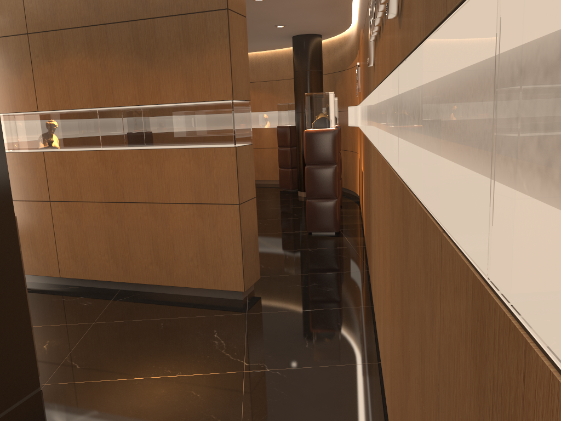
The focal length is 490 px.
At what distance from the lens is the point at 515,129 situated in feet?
1.79

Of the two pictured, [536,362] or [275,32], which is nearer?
[536,362]

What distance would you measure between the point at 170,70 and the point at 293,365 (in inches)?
108

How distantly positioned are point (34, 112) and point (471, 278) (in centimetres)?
514

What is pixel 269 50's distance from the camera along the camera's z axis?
11.8 meters

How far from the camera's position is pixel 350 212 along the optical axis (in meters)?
8.54

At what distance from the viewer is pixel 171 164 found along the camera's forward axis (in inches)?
178

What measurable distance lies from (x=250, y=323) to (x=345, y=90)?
721 centimetres

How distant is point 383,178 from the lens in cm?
265

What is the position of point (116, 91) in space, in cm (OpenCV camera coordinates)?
(-154, -111, 456)

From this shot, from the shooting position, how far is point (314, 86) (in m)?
9.95

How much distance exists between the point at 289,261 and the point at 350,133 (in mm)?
5016

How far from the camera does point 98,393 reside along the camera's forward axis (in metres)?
3.12

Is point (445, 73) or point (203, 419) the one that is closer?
point (445, 73)

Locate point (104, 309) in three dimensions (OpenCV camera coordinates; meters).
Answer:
(-1.63, 0.93, 4.52)

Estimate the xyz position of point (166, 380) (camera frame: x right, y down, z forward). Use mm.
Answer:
(-762, 1131, 3241)

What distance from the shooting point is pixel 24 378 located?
1.37m

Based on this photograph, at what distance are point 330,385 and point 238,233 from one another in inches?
69.5

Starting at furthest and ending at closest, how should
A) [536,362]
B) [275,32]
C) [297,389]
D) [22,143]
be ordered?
[275,32], [22,143], [297,389], [536,362]

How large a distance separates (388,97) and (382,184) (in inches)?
23.7

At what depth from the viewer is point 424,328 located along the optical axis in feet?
4.02

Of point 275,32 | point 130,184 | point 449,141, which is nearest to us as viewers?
point 449,141

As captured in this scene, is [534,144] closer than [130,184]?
Yes
